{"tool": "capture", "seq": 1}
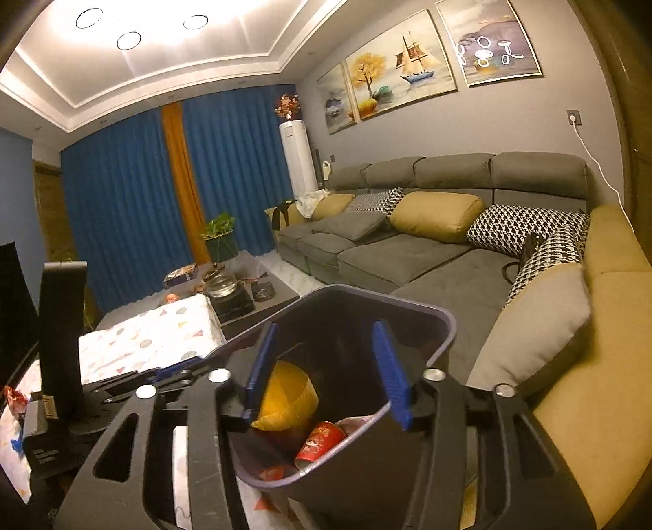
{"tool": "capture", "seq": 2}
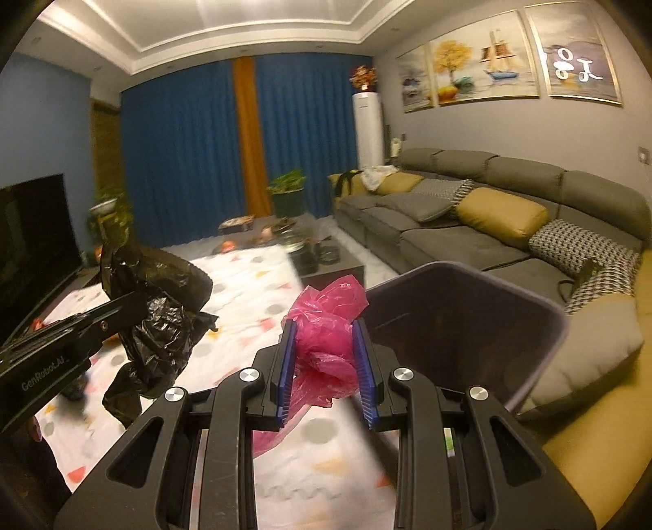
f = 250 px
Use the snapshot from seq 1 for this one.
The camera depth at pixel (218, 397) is 7 centimetres.
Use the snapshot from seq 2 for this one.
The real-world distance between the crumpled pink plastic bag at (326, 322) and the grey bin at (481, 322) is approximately 27 centimetres.
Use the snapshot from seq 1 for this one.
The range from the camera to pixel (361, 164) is 242 centimetres.
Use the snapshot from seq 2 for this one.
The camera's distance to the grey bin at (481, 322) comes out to 29 centimetres.
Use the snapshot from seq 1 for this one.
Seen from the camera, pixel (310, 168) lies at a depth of 314 centimetres.
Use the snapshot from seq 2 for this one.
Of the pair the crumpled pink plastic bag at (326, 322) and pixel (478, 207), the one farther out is pixel (478, 207).
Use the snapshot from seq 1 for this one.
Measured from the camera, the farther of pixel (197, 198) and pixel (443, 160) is pixel (197, 198).
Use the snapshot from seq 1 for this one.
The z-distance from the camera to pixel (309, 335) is 36 centimetres.
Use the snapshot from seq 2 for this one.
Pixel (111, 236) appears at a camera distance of 172 centimetres.
